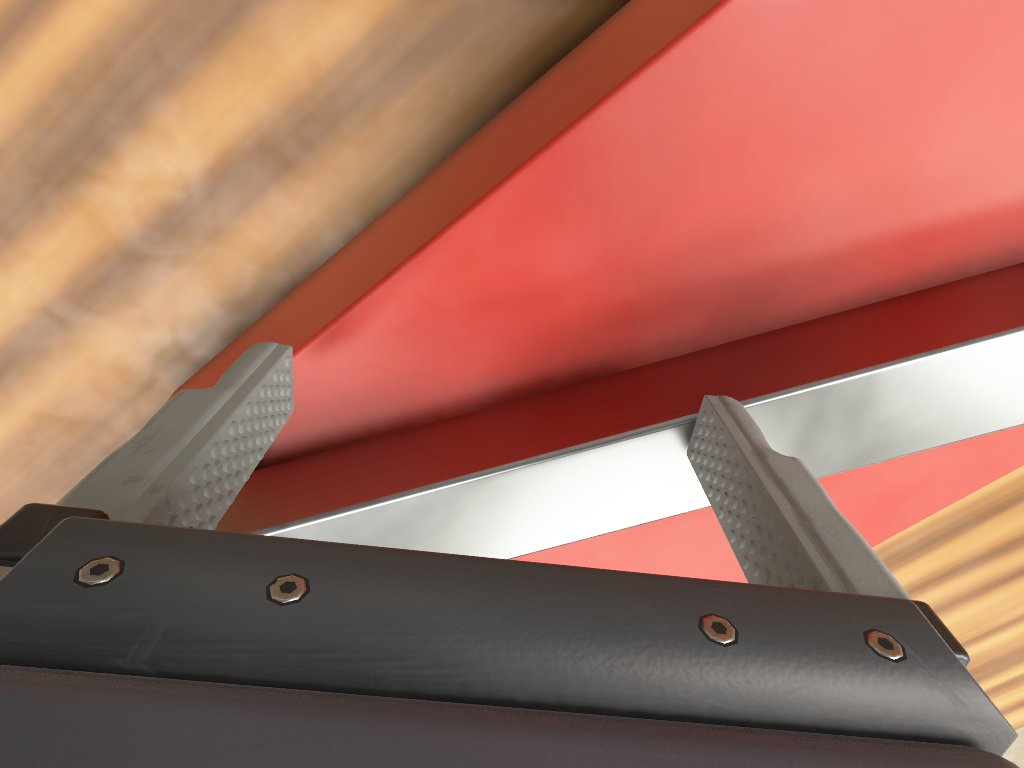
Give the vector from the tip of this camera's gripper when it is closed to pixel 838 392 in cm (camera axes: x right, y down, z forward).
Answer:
(9.6, -0.3, 0.3)

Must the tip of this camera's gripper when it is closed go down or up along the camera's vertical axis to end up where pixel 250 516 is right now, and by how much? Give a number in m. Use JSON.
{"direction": "down", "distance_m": 0.035}

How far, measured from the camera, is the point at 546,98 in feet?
0.693

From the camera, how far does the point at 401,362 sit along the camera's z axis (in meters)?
0.188

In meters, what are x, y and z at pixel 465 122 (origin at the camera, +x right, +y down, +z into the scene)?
(-0.021, -0.117, 0.266)

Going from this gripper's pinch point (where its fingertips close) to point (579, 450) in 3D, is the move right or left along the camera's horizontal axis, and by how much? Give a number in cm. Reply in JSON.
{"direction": "right", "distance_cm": 2.3}

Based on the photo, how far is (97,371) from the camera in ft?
1.004

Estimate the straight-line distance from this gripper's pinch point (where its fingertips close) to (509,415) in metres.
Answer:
0.027

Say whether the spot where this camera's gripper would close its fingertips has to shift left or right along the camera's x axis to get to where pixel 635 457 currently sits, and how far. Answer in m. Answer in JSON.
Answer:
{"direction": "right", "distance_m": 0.039}

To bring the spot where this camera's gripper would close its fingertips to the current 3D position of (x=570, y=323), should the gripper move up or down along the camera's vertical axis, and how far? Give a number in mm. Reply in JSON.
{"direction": "up", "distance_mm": 24}

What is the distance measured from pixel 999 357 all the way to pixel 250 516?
22.1 cm

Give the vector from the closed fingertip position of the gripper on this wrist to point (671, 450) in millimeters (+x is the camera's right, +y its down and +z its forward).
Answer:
(50, 14, 7)

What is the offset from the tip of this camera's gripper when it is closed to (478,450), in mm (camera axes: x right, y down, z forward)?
(-6, 15, 14)

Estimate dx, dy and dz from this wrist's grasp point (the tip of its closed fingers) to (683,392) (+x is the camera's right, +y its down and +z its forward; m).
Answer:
(0.055, -0.002, 0.013)

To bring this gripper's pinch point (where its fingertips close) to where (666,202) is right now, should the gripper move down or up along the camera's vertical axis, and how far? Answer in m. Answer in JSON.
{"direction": "up", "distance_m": 0.057}

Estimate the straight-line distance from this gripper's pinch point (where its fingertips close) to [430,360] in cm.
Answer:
3.6

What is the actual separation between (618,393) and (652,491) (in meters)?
0.032

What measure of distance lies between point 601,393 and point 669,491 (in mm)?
36

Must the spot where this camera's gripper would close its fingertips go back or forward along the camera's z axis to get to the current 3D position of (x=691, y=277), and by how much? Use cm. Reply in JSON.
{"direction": "forward", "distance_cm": 2.0}

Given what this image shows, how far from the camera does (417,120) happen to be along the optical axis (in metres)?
0.263
